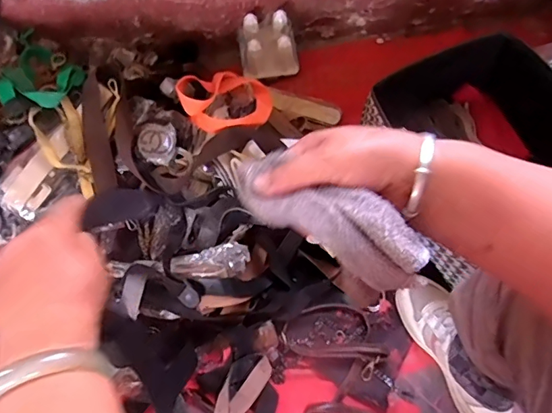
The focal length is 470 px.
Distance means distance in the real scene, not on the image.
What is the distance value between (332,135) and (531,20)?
3.380 ft

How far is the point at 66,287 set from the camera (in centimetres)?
30.1

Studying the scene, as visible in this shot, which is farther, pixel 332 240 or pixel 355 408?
pixel 355 408

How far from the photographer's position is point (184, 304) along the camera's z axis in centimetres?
71.4

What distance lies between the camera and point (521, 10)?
1099 mm

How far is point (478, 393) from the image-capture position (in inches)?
26.43

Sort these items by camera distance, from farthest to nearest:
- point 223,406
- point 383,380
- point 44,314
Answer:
point 383,380
point 223,406
point 44,314

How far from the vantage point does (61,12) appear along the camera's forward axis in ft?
3.092

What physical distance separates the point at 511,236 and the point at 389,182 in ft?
0.272

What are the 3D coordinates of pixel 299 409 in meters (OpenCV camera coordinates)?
(0.036, 0.316, 0.750)

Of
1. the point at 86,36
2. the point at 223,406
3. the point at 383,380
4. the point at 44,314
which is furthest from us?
the point at 86,36

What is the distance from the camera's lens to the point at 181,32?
1028 mm

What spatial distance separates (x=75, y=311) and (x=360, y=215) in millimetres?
190

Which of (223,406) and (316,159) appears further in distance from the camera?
(223,406)

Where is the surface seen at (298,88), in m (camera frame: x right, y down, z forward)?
(0.049, -0.261, 1.036)

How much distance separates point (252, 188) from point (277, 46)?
74.0cm

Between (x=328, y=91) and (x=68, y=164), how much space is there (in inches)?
22.04

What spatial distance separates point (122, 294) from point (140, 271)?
0.139 ft

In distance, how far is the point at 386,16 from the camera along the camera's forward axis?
42.34 inches

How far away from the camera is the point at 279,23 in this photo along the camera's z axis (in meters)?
0.974

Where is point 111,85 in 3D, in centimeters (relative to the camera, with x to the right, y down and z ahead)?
(-29.1, -21.4, 81.6)

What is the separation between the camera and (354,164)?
1.006 feet

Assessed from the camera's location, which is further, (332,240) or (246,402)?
(246,402)
